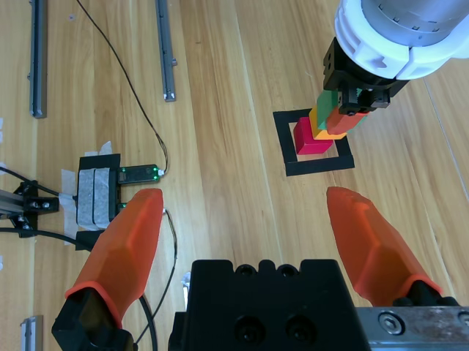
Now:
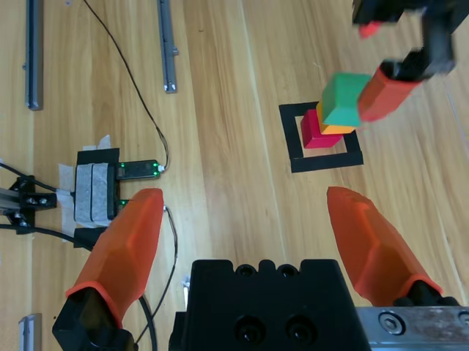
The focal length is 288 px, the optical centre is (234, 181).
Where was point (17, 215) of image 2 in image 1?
[20, 218]
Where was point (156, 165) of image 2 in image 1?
[156, 169]
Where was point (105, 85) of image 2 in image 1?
[107, 94]
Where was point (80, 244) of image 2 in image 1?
[82, 246]
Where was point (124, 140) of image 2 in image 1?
[125, 146]
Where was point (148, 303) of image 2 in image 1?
[148, 304]
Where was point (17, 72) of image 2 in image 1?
[21, 82]
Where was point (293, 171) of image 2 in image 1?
[288, 174]
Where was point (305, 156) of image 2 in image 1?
[299, 160]
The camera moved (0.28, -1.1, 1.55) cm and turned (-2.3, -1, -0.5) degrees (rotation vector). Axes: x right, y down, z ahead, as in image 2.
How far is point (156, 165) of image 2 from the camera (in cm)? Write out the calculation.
Match in image 1: (156, 169)
Lens distortion: small
Without the rotation = (156, 169) rotated by (2.3, 1, 0.5) degrees = (161, 157)
Parallax in y = 157 - 165 = -8 px, too small to triangulate
Depth by eye: about 37.4 cm
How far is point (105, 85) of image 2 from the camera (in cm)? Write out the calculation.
Match in image 1: (107, 94)
Lens distortion: small
Without the rotation = (107, 94) rotated by (2.3, 1, 0.5) degrees = (112, 81)
Parallax in x = 112 - 105 = 7 px, too small to triangulate
Depth by eye: about 41.0 cm
